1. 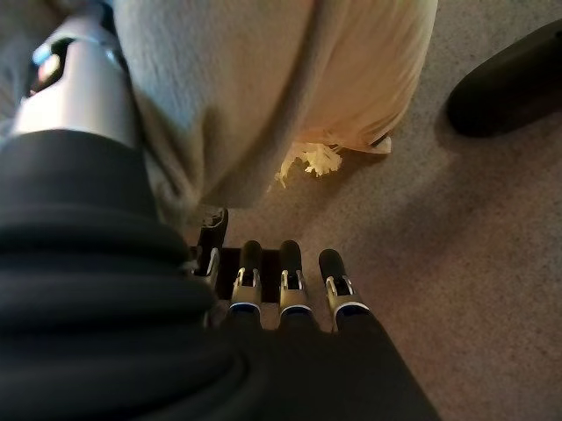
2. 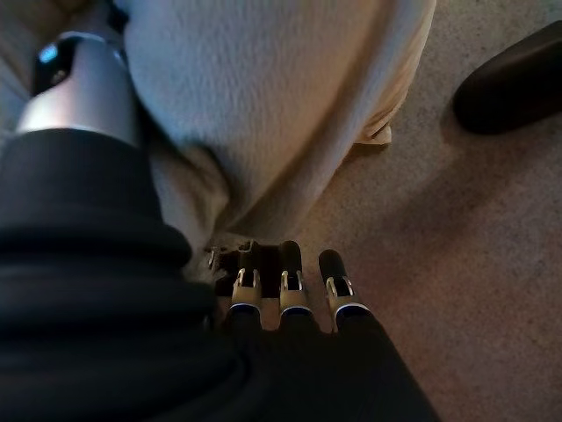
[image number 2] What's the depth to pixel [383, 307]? 0.324m
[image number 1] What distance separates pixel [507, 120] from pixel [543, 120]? 0.040m
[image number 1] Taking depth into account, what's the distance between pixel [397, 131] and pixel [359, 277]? 0.179m
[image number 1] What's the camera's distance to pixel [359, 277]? 0.324m
